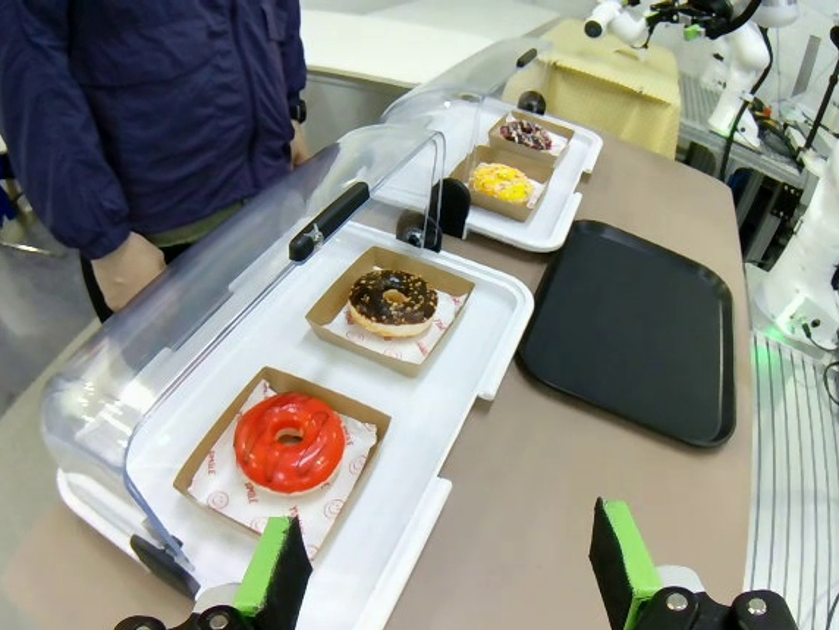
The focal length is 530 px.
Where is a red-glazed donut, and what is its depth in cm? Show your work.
Pixel: (288, 469)
Endpoints: (237, 425), (339, 459)
Apparent size = √((339 - 237)² + (459 - 425)²) = 108 px
Real size ≈ 8.9 cm
Depth = focal length × real size / apparent size = 530 × 8.9 / 108 = 43.7 cm
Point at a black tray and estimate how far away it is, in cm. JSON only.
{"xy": [631, 329], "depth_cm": 60.2}
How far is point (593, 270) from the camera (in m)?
0.670
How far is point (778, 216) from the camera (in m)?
1.625
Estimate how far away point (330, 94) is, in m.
1.228
